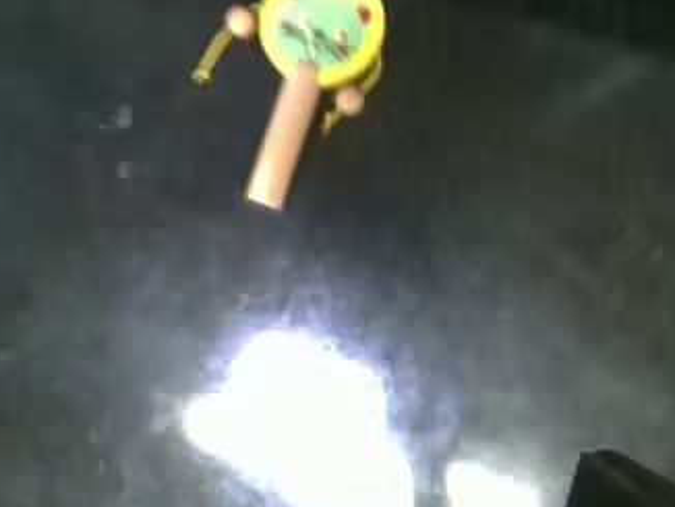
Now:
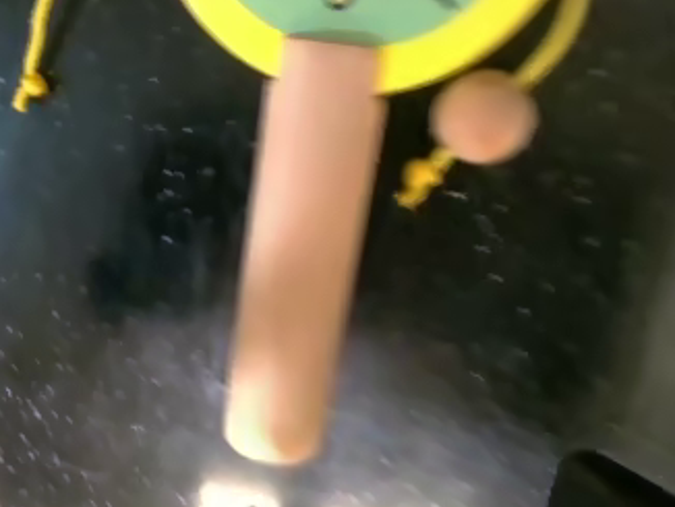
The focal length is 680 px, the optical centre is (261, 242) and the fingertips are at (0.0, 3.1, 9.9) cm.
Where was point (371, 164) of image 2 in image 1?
[312, 105]
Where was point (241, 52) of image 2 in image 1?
[278, 67]
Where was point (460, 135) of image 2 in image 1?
[341, 100]
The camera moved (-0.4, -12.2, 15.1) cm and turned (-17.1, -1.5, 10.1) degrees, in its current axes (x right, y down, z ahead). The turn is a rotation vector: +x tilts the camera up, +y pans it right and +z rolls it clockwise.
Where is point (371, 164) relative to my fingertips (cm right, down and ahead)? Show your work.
In image 1: (312, 105)
Lens distortion: small
Corrected for the turn = (312, 105) rotated by (17.1, 1.5, -10.1) degrees = (290, -136)
Shift in y = -136 - 164 = -300 px
Pixels from centre = -136 - 242 = -378 px
Depth = (focal length * move down - pixels from centre * move ahead) / shift = (680 * (-12.2) - (-378) * 15.1) / (-300) = (-8296 - (-5707.8)) / (-300) = -2588.2 / (-300) = 8.6 cm
Right of the camera = (x - centre x) * depth / focal length = (371 - 261) * 8.6 / 680 = 1.4 cm
Down from the camera = (y - centre y) * depth / focal length = (164 - 242) * 8.6 / 680 = -1.0 cm
From the fingertips = (right, down, depth) - fingertips = (1.4, -1.0, 8.6) - (0.0, 3.1, 9.9) = (1.4, -4.1, -1.3) cm
Is that point where the fingertips would close? no
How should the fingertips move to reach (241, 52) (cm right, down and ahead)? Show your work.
In image 1: (278, 67)
Lens distortion: small
Corrected for the turn = (278, 67) rotated by (17.1, 1.5, -10.1) degrees = (245, -176)
Shift in y = -176 - 52 = -228 px
Pixels from centre = -176 - 242 = -418 px
Depth = (focal length * move down - pixels from centre * move ahead) / shift = (680 * (-12.2) - (-418) * 15.1) / (-228) = (-8296 - (-6311.8)) / (-228) = -1984.2 / (-228) = 8.7 cm
Right of the camera = (x - centre x) * depth / focal length = (241 - 261) * 8.7 / 680 = -0.3 cm
Down from the camera = (y - centre y) * depth / focal length = (52 - 242) * 8.7 / 680 = -2.4 cm
From the fingertips = (right, down, depth) - fingertips = (-0.3, -2.4, 8.7) - (0.0, 3.1, 9.9) = (-0.3, -5.5, -1.2) cm
Is that point where the fingertips would close? no
